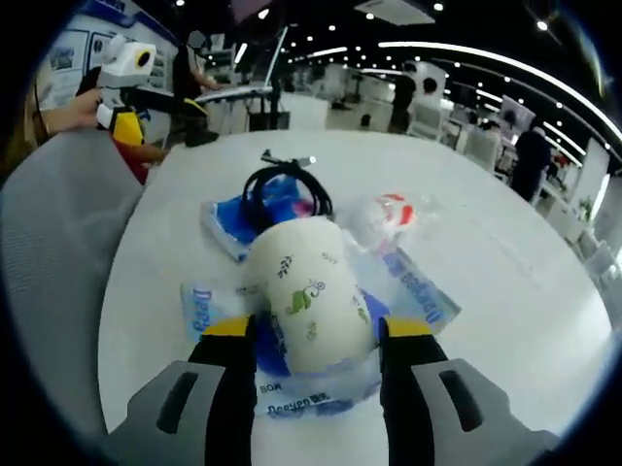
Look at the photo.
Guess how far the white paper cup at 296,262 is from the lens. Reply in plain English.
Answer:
From the lens, the white paper cup at 296,262 is about 9.9 centimeters away.
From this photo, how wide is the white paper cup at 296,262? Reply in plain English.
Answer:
The width across the white paper cup at 296,262 works out to 4.5 centimeters.
